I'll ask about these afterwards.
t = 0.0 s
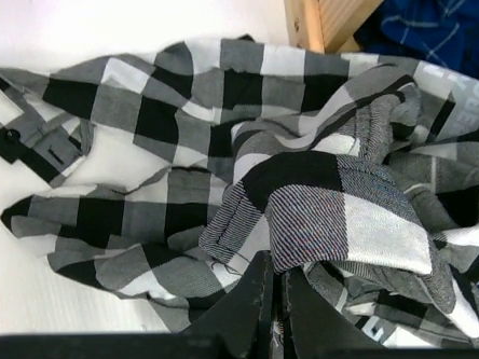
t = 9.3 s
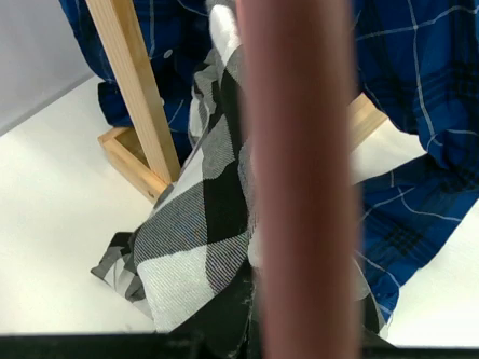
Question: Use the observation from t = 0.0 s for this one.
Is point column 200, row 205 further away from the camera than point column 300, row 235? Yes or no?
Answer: Yes.

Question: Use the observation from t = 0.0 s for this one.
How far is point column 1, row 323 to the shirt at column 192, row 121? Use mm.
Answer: 242 mm.

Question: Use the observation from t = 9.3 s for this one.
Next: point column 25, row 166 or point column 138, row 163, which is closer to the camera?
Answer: Point column 138, row 163.

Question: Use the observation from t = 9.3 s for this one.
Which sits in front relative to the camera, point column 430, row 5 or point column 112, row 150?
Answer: Point column 430, row 5.

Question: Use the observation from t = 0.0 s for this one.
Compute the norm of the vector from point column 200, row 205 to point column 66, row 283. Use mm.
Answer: 137 mm.

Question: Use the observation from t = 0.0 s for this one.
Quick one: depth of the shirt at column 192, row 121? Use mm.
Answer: 393 mm.

